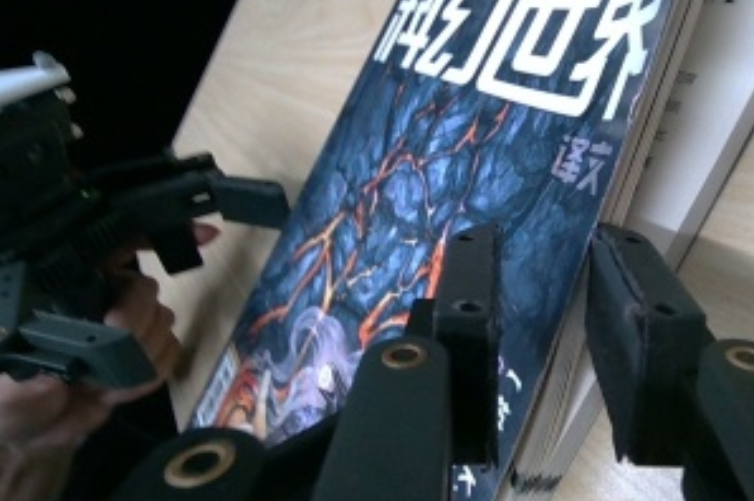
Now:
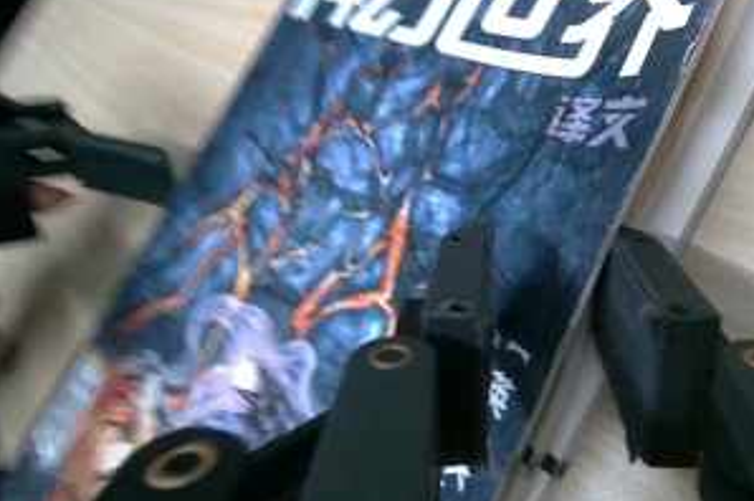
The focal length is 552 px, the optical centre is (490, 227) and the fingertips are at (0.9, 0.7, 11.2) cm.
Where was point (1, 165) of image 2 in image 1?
[171, 210]
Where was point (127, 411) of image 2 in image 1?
[251, 398]
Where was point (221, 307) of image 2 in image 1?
[312, 318]
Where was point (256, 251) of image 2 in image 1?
[338, 271]
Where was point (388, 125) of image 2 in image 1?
[435, 160]
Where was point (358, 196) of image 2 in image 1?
[410, 224]
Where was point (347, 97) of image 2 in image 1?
[409, 134]
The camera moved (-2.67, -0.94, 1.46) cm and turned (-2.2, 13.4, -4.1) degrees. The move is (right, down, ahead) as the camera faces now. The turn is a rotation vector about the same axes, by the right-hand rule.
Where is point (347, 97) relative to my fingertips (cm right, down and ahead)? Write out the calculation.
Match in image 1: (409, 134)
Lens distortion: small
Without the rotation = (409, 134) rotated by (2.2, -13.4, 4.1) degrees = (277, 94)
Parallax in x = 277 − 347 = -70 px
Pixels from centre = 277 − 490 = -213 px
Depth = (focal length × move right − pixels from centre × move ahead) / parallax = (552 × (-2.67) − (-213) × 1.46) / (-70) = (-1473.84 − (-310.98)) / (-70) = -1162.86 / (-70) = 16.6 cm
Right of the camera = (x − centre x) × depth / focal length = (347 − 490) × 16.6 / 552 = -4.3 cm
Down from the camera = (y − centre y) × depth / focal length = (97 − 227) × 16.6 / 552 = -3.9 cm
Offset = (right, down, depth) − fingertips = (-4.3, -3.9, 16.6) − (0.9, 0.7, 11.2) = (-5.2, -4.6, 5.4) cm
Between the fingers? no
